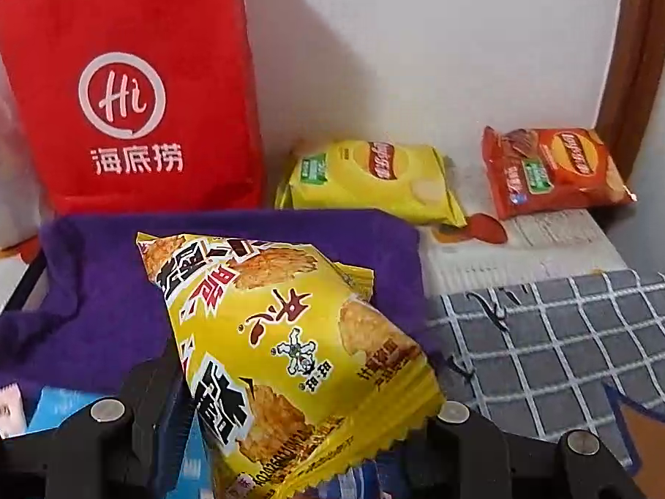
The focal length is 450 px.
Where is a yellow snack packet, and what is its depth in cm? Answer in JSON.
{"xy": [399, 180], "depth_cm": 44.8}
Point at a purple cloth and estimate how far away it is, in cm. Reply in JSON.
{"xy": [98, 322], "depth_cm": 36.0}
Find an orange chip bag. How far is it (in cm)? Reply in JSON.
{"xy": [537, 170], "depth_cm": 44.4}
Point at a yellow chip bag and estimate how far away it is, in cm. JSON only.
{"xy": [301, 378], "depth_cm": 7.1}
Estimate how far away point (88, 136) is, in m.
0.401
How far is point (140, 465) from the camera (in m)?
0.068
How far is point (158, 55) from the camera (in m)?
0.351
